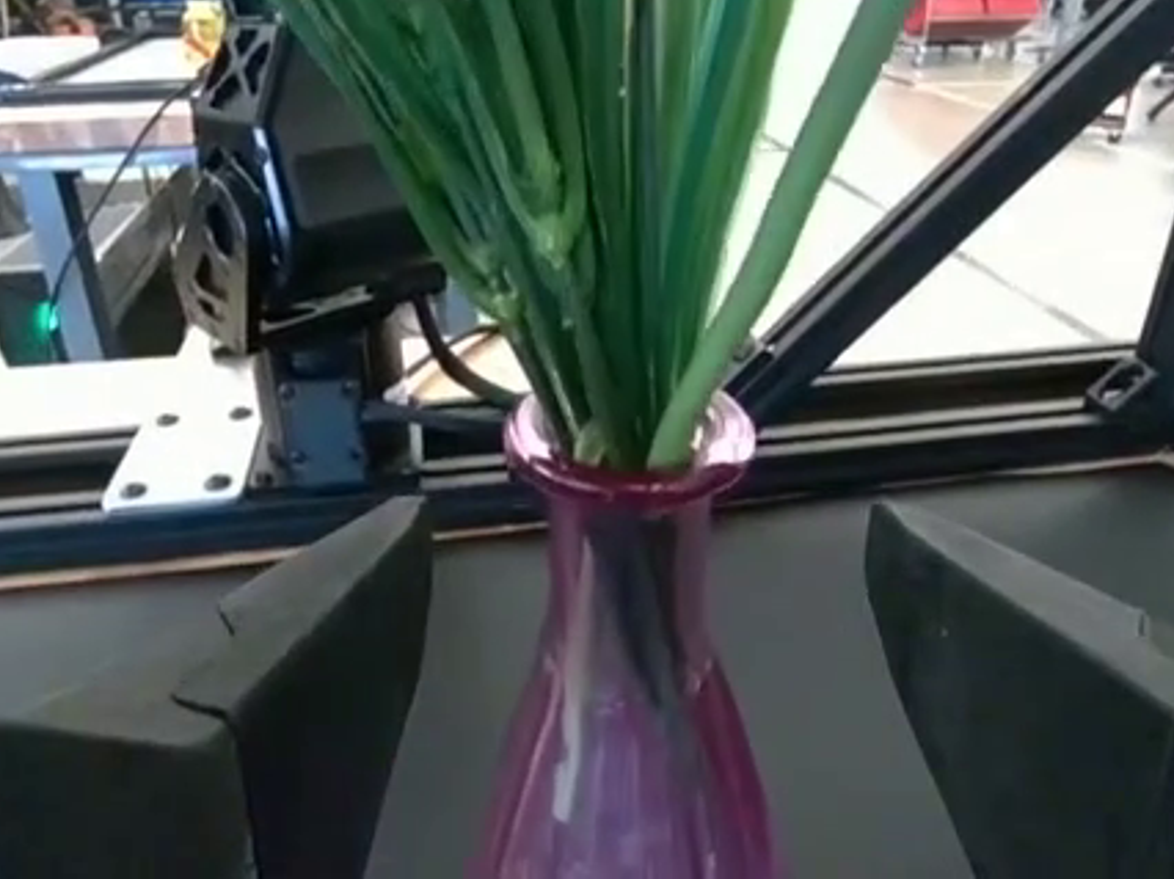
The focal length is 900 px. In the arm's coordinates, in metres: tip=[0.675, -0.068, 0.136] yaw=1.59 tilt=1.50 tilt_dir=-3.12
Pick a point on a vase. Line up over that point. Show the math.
Vase: at (673, 767)
Spot straight below the gripper: (660, 705)
Error right in the picture ≈ 0.002 m
Error up in the picture ≈ 0.002 m
Picture right, in the arm's axes = (cos(yaw), sin(yaw)) = (cos(1.59), sin(1.59)) = (-0.019, 1.000)
Picture up, in the arm's axes = (-sin(yaw), cos(yaw)) = (-1.000, -0.019)
Move = error right · picture right + error up · picture up = 0.002 · (-0.019, 1.000) + 0.002 · (-1.000, -0.019) = (-0.002, 0.002) m
Target = tip + move = (0.675, -0.068) + (-0.002, 0.002) = (0.673, -0.066) m
Distance to move = √((-0.002)² + 0.002²) = 0.003 m
Lined up before moving (within 0.02 m)? 0.003 < 0.02, so yes
